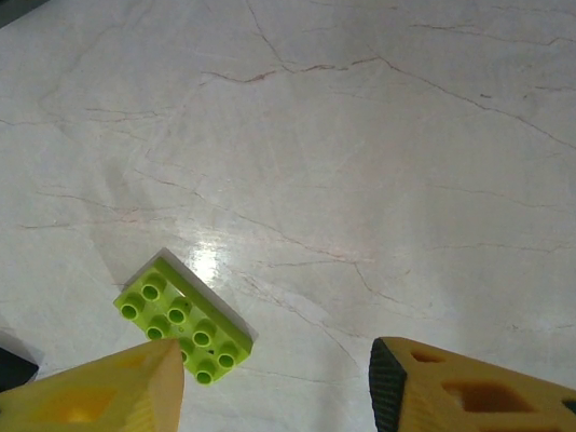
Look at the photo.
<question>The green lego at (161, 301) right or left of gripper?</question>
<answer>Left.</answer>
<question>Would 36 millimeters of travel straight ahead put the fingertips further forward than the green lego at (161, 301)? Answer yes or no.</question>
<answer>No.</answer>
